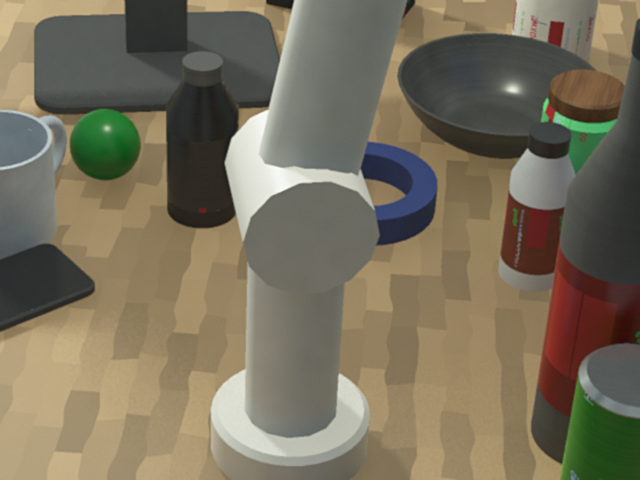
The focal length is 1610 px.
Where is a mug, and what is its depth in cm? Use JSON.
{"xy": [28, 179], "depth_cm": 117.1}
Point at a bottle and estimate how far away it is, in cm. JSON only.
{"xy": [200, 144], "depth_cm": 120.1}
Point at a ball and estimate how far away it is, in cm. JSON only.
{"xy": [105, 144], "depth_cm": 125.7}
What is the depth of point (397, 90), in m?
1.436
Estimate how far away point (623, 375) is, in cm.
92.6
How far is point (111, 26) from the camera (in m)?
1.491
